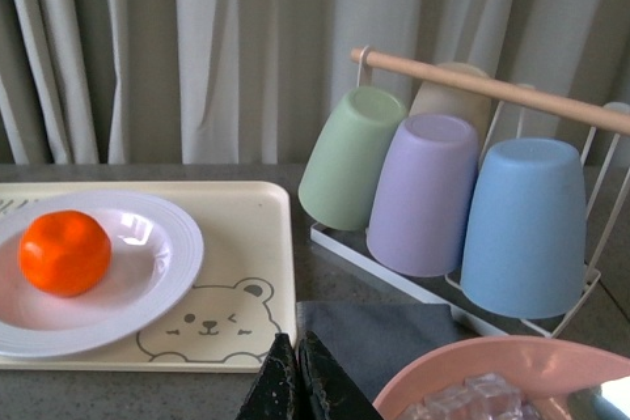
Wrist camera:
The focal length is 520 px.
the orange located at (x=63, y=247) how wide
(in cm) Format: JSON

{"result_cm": 7.4}

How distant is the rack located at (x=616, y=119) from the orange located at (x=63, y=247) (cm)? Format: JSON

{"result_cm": 41.3}

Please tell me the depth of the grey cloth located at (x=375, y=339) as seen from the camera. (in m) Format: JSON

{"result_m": 0.392}

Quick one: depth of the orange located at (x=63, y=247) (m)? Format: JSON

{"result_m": 0.429}

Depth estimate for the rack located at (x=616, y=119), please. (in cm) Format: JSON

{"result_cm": 33.6}

